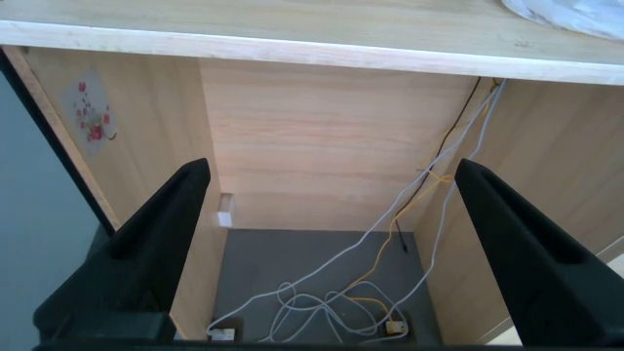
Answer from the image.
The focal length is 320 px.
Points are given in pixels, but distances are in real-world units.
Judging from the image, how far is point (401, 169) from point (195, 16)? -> Looks like 867 mm.
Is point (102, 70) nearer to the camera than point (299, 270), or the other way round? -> Going with point (102, 70).
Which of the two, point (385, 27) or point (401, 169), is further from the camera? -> Point (401, 169) is farther.
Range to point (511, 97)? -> That's 781 mm.
